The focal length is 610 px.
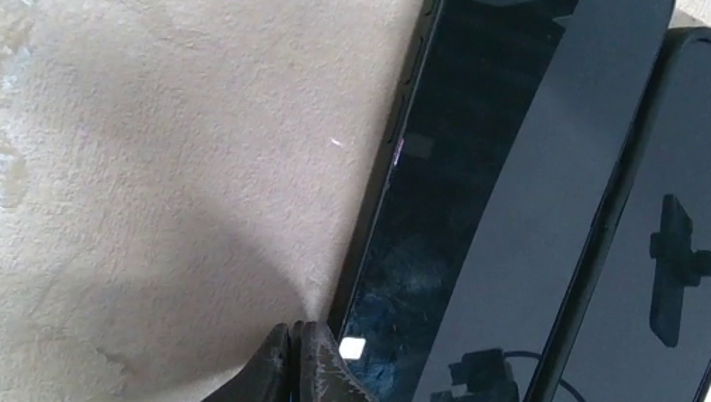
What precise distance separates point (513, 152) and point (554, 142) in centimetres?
1.3

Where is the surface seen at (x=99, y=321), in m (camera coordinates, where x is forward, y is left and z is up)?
(0.130, 0.056, -0.026)

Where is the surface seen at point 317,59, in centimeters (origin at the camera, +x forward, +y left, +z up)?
(14.0, 0.9, 3.2)

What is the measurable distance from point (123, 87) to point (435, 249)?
0.270 feet

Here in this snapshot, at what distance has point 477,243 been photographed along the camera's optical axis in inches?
6.24

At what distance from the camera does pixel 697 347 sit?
0.205 m

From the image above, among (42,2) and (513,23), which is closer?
(42,2)

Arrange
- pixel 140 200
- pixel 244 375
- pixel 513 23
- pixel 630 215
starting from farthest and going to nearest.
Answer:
pixel 630 215
pixel 513 23
pixel 140 200
pixel 244 375

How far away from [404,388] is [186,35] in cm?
10.2

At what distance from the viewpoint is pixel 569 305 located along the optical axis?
0.177 metres

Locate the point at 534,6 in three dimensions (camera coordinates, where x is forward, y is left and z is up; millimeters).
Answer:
(151, -43, 47)

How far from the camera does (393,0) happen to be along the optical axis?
5.70 inches

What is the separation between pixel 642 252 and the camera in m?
0.184

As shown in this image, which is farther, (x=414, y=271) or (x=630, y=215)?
(x=630, y=215)

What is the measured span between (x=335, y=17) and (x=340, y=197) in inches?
1.64

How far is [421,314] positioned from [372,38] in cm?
7.0

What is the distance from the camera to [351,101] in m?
0.145

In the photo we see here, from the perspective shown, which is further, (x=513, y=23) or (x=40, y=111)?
(x=513, y=23)

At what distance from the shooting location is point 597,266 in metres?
0.178

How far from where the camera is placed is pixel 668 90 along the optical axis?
6.86 inches

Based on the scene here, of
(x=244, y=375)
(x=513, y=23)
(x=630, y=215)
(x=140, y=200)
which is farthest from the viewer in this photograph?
(x=630, y=215)

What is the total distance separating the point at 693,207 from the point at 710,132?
23mm

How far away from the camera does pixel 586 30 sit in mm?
159
